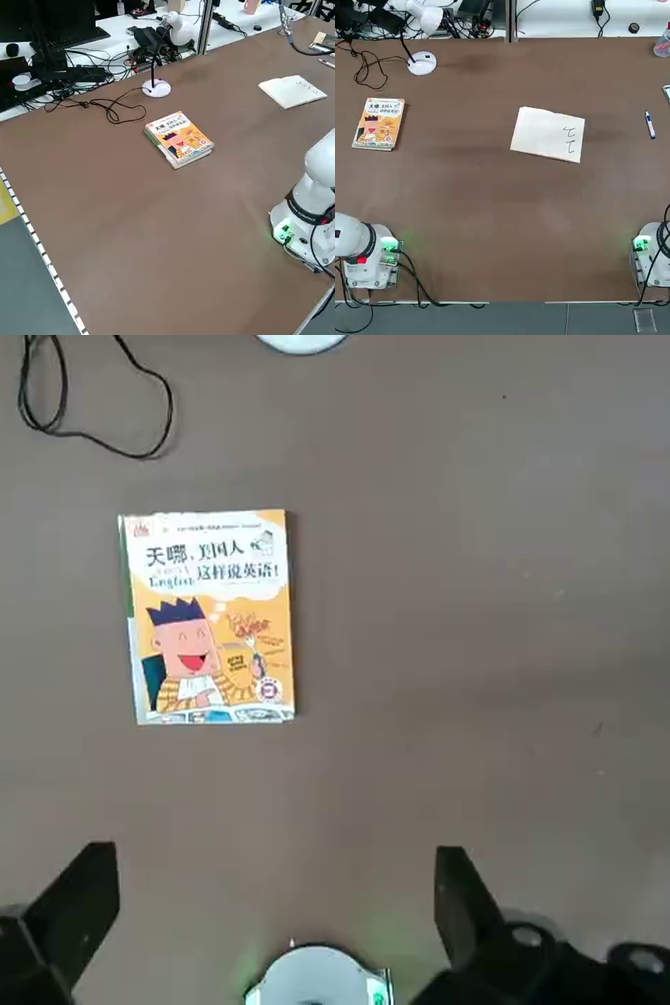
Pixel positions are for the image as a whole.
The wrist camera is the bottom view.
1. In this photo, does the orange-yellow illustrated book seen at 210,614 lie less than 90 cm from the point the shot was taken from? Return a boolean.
true
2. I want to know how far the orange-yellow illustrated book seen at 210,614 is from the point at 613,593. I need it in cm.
45.7
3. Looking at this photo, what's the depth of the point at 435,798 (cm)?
67.3
